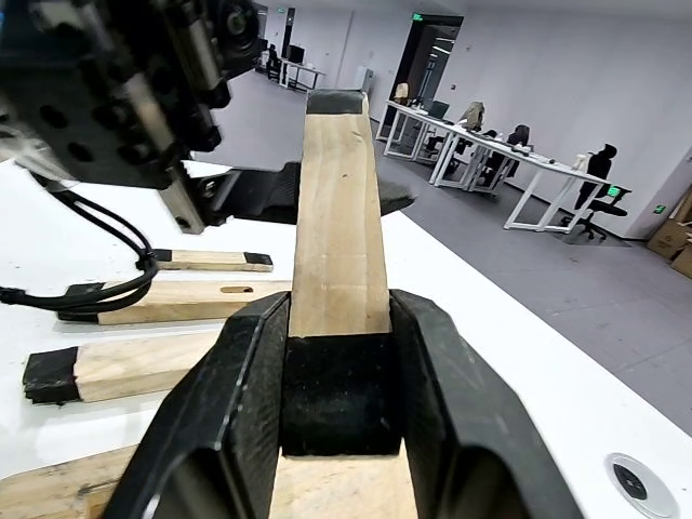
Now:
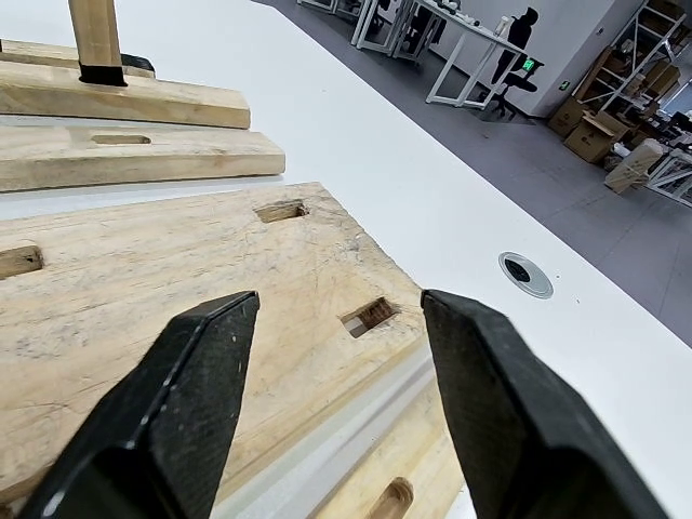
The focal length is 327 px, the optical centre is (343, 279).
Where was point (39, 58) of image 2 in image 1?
[196, 262]
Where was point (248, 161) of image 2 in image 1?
hidden
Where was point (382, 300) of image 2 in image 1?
out of view
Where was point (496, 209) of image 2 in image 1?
[596, 389]
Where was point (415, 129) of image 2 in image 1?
[495, 291]
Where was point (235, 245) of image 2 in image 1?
[323, 463]
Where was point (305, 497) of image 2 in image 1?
out of view
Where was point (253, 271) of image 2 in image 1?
[337, 498]
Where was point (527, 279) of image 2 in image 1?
[643, 495]
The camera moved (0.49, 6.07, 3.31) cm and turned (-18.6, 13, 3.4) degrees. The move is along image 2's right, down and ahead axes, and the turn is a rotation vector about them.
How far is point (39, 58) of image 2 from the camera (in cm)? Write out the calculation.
Match in image 1: (196, 262)
Lens distortion: too large to triangulate
Depth ≈ 24.3 cm
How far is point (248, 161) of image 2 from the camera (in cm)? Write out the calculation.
Match in image 1: hidden, so can't triangulate
Depth ≈ 25.2 cm
